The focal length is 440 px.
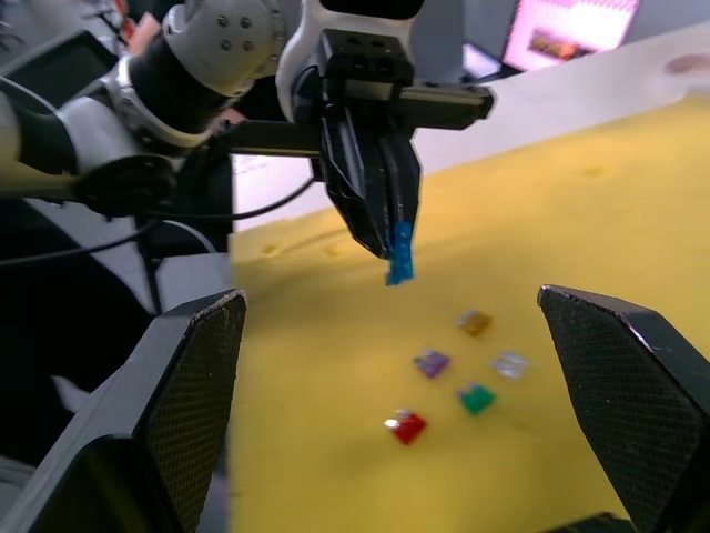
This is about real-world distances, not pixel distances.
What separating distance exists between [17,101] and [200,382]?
0.298 m

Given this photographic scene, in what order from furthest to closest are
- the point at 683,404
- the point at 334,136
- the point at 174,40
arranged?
the point at 174,40, the point at 334,136, the point at 683,404

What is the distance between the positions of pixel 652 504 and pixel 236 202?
47.9 cm

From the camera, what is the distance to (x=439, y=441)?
0.248 meters

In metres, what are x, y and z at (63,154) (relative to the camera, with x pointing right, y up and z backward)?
(-0.183, 0.068, -0.262)

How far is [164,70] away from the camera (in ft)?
0.819

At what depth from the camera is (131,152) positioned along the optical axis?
0.277 m

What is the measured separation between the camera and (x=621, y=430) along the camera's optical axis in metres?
0.073

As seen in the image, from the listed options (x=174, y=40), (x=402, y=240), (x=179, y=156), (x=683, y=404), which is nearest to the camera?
(x=683, y=404)

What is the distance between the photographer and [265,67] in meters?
0.257

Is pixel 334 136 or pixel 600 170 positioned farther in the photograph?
pixel 600 170

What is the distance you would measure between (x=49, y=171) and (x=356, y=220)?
0.225 meters

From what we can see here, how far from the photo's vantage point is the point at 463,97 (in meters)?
0.191

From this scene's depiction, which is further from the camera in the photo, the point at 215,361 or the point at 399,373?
the point at 399,373

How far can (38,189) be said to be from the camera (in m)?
0.267

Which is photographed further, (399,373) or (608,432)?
(399,373)

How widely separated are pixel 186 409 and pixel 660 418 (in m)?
0.073

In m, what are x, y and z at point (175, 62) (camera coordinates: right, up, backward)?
(-0.105, 0.117, -0.245)

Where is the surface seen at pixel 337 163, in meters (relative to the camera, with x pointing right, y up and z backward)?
(-0.007, 0.037, -0.158)

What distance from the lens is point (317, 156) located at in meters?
0.194

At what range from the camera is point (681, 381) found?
0.200 feet

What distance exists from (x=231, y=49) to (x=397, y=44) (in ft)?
0.351
